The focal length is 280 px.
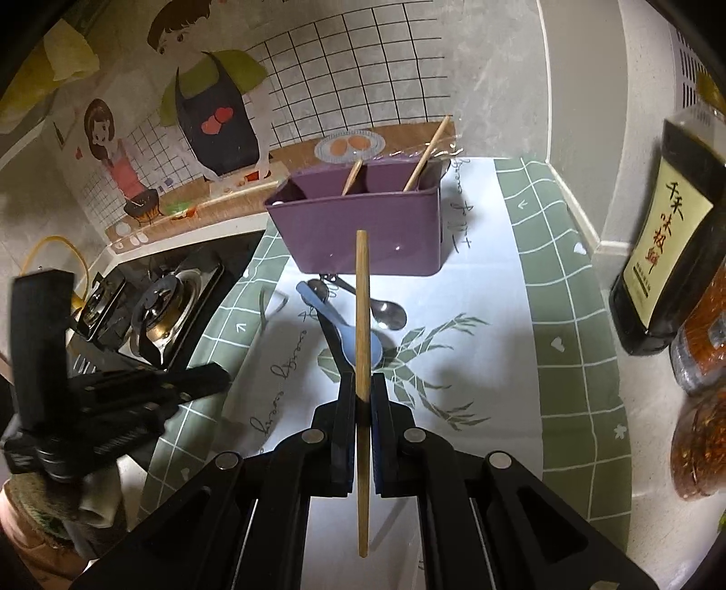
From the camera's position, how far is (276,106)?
344 millimetres

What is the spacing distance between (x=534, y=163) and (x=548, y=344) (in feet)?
0.883

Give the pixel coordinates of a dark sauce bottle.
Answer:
[667, 254]

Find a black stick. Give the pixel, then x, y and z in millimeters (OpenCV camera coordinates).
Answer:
(331, 336), at (-31, 29, 285)

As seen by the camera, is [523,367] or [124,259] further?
[124,259]

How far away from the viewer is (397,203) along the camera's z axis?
9.37 inches

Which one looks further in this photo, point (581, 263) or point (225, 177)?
point (225, 177)

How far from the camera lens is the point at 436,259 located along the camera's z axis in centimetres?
28.7

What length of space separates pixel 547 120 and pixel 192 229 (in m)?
0.765

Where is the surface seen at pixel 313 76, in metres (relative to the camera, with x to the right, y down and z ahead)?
(-0.070, -0.336, 0.298)

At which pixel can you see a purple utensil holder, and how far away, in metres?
(393, 231), 0.266 metres

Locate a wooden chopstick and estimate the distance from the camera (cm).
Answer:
(362, 318), 12.1 cm

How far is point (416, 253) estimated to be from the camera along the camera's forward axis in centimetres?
28.1

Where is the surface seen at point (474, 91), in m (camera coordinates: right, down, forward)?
(0.153, -0.296, 0.273)

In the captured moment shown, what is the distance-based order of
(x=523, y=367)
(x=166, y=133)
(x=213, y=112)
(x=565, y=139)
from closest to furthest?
(x=523, y=367) < (x=565, y=139) < (x=213, y=112) < (x=166, y=133)

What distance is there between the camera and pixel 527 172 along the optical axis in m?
0.308

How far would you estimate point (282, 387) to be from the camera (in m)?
0.259

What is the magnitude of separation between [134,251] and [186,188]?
0.411 metres

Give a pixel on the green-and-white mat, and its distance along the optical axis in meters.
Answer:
[567, 318], 0.221 meters

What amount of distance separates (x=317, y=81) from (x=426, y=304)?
1.155 feet

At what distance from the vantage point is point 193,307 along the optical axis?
0.361 metres

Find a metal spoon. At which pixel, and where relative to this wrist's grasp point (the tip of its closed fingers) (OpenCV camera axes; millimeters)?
[386,313], offset (24, -31, 155)

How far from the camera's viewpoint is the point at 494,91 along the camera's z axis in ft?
0.861
